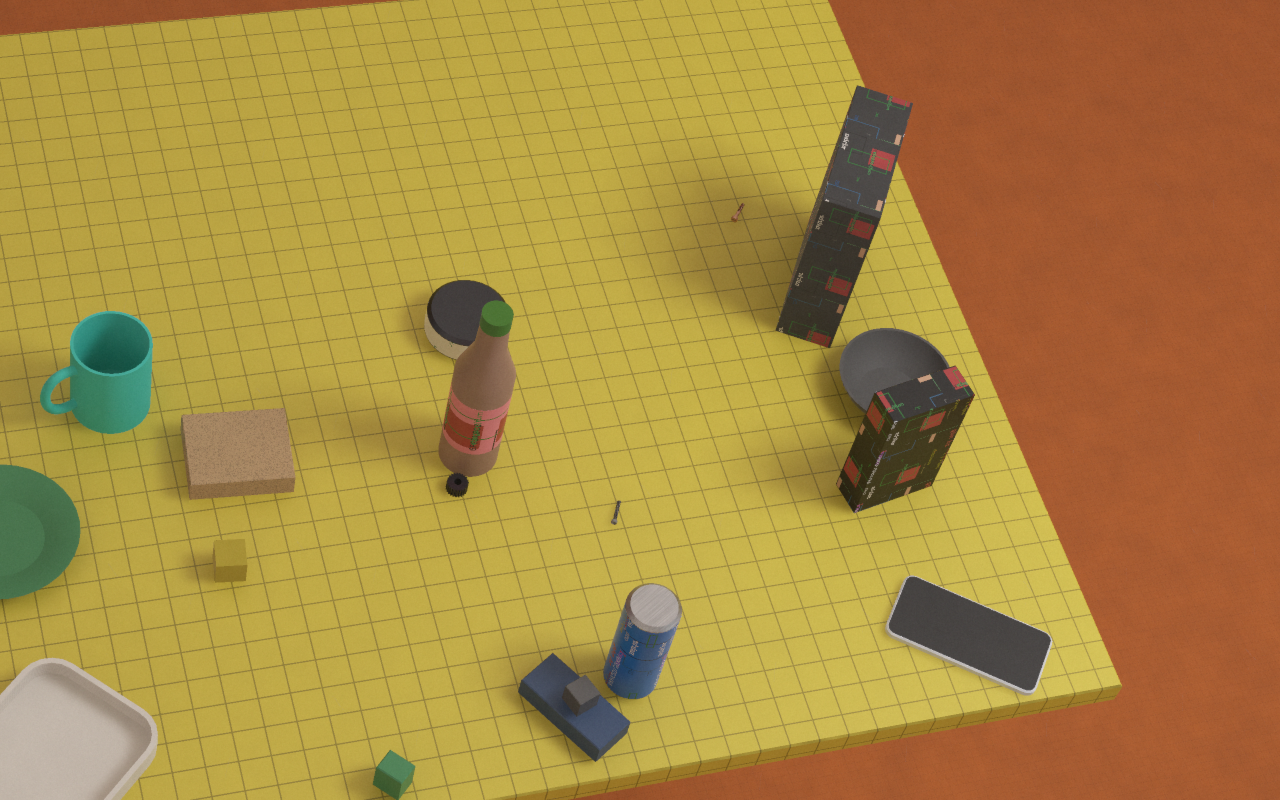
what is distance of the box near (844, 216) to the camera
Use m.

2.63 m

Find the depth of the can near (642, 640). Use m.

2.41 m

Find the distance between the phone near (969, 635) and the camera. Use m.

2.60 m

